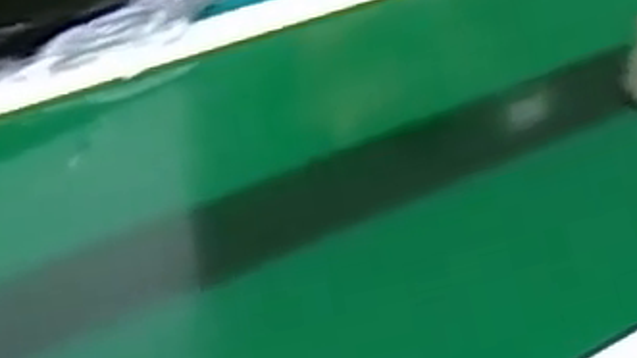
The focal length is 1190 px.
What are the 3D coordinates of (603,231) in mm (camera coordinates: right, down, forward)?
(218, 40, 917)

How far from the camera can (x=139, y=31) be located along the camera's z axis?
2.964 feet

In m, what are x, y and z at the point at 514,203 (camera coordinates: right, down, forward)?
(0.155, 0.019, 0.943)

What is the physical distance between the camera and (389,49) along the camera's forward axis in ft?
5.51

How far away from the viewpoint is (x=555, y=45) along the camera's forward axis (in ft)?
5.26

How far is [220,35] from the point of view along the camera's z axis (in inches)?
36.32

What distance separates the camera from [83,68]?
34.54 inches

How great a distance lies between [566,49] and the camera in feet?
5.24

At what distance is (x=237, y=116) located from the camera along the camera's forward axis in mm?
1755

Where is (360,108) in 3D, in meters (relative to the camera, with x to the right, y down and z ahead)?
(0.061, -0.102, 1.719)

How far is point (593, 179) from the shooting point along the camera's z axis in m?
0.91

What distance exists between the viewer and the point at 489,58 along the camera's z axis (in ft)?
5.38
